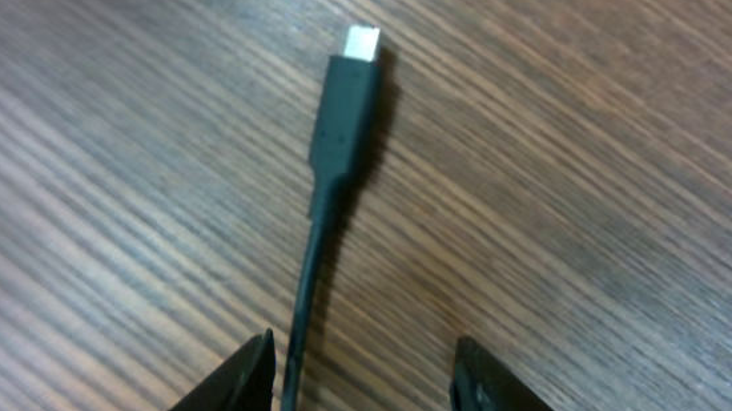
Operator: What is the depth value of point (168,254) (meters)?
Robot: It's about 0.106 m away.
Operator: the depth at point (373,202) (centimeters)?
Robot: Estimated at 9.4 cm.
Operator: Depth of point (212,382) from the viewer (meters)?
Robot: Approximately 0.070 m.
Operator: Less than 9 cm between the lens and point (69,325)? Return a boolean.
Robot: False
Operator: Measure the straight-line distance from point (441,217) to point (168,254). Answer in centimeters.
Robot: About 6.7 cm apart.
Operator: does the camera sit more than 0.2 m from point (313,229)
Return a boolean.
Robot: False
